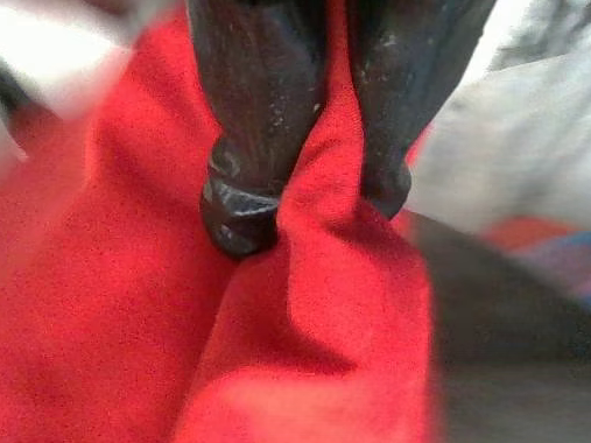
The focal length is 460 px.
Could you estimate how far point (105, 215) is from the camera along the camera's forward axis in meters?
0.089

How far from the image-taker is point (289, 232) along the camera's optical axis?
0.209 ft

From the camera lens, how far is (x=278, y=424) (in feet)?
0.207

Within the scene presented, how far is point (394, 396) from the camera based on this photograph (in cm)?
6.3

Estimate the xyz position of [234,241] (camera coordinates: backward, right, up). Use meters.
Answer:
(-0.082, -0.011, -0.004)

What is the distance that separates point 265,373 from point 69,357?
4.0cm

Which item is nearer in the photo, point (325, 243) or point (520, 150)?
point (325, 243)

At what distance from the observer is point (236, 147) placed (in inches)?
2.60

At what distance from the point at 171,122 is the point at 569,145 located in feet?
2.635

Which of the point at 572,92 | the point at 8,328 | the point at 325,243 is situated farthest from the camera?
the point at 572,92

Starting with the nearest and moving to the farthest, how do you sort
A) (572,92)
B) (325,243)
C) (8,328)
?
1. (325,243)
2. (8,328)
3. (572,92)

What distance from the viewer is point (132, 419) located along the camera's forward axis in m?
0.075

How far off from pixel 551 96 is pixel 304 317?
2.563ft

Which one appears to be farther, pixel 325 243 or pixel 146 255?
pixel 146 255

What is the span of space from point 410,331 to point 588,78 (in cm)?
80.5

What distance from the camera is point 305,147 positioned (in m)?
0.062

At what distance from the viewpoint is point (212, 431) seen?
0.212 ft

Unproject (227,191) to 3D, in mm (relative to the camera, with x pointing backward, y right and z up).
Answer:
(-77, -11, 5)

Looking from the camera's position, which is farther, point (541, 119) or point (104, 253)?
point (541, 119)

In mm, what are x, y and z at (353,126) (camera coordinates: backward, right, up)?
(-60, 7, 12)

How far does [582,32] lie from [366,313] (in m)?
0.792

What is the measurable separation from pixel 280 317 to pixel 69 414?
4.2cm

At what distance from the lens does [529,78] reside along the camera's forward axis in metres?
0.692
